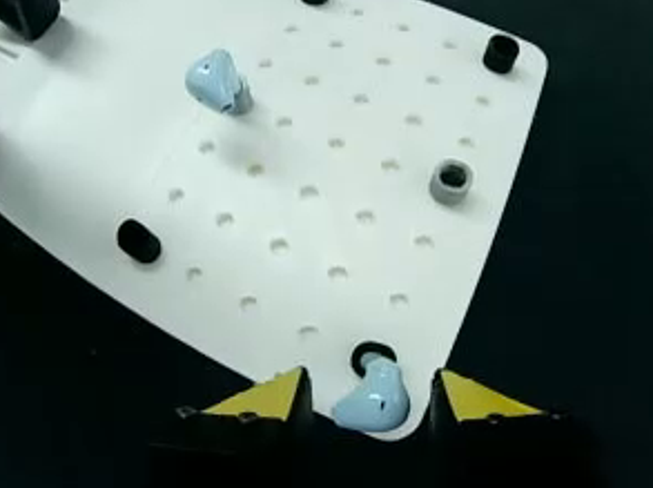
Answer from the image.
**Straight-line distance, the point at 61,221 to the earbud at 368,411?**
0.126 meters.

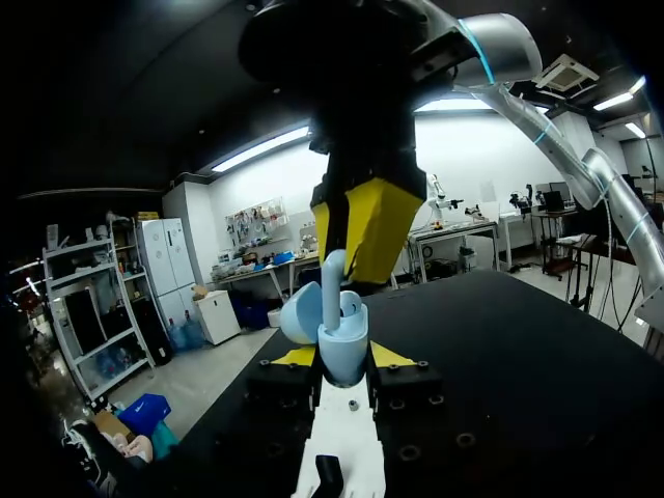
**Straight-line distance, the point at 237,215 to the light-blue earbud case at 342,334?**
3.773 meters.

